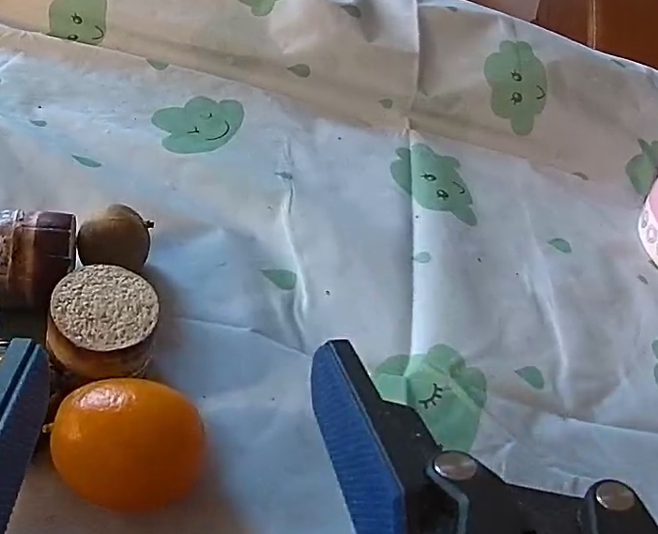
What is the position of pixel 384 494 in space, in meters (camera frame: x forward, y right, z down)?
(0.073, 0.009, 0.030)

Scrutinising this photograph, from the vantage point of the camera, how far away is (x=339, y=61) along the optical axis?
0.329 metres

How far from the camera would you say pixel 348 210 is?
25.6cm

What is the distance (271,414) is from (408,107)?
0.224m

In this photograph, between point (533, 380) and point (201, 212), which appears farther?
point (201, 212)

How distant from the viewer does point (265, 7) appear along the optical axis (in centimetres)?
33.3

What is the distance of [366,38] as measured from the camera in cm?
33.1

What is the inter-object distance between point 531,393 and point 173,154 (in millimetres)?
187

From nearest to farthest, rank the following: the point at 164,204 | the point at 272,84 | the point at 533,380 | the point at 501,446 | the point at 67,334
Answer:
1. the point at 67,334
2. the point at 501,446
3. the point at 533,380
4. the point at 164,204
5. the point at 272,84

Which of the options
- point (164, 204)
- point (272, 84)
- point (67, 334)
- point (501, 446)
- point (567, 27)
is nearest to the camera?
point (67, 334)

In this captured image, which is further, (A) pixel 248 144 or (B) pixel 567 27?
(B) pixel 567 27

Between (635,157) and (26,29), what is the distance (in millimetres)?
424

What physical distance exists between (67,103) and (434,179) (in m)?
0.197

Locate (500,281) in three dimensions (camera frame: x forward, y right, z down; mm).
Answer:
(248, 77, 7)

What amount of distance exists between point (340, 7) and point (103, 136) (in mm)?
172

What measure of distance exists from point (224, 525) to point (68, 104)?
0.760 feet

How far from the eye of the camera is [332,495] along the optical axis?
0.512 ft

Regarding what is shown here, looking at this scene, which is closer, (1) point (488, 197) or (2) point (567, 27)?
(1) point (488, 197)

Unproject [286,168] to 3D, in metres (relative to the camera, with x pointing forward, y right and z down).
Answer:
(0.271, -0.020, -0.047)

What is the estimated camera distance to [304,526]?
0.147 m

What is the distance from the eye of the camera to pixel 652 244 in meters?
0.300

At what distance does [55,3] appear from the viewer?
0.318m

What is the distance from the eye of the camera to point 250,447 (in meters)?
0.162
